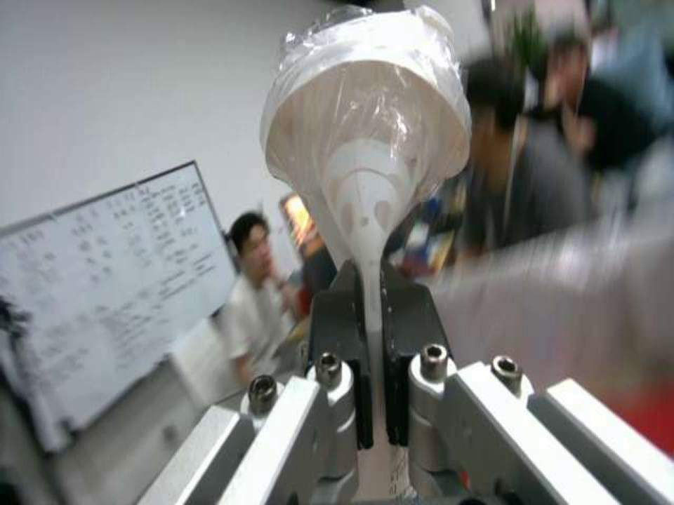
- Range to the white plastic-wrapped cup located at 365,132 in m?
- approx. 0.12 metres
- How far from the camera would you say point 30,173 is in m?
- approx. 1.90 metres
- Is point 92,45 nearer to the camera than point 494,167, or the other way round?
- point 494,167
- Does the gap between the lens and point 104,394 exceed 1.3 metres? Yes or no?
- yes
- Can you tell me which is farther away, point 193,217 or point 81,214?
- point 193,217
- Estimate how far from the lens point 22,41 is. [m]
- approx. 1.98 metres
